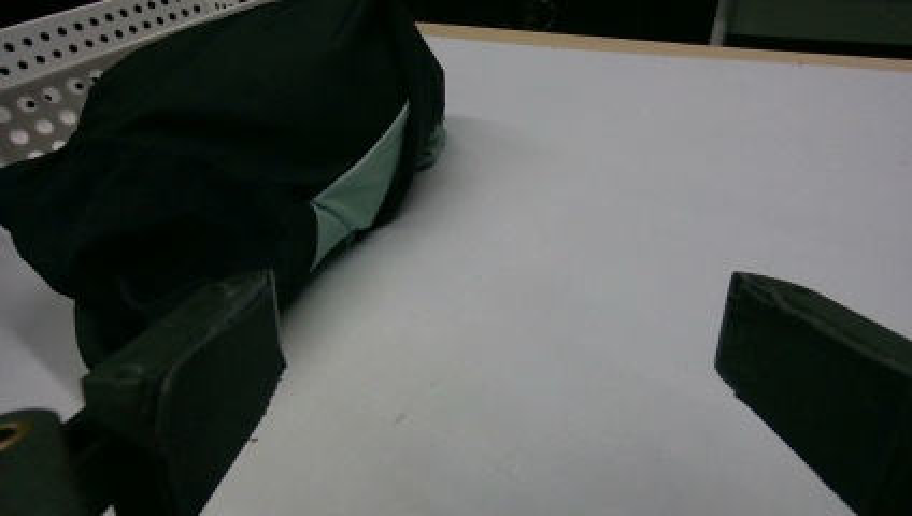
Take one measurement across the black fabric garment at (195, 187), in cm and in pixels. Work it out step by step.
True size ≈ 19.7 cm
Edges: (46, 279), (425, 46)
Size in pixels = √((425 - 46)² + (279 - 46)²) = 445 px
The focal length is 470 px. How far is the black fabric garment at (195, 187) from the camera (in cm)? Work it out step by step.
Distance from the camera = focal length × true size / size in pixels = 470 × 19.7 / 445 = 20.8 cm
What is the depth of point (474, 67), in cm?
43.5
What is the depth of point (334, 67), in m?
0.220
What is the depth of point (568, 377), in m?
0.181
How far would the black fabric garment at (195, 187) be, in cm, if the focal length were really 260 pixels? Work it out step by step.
Distance from the camera = focal length × true size / size in pixels = 260 × 19.7 / 445 = 11.5 cm
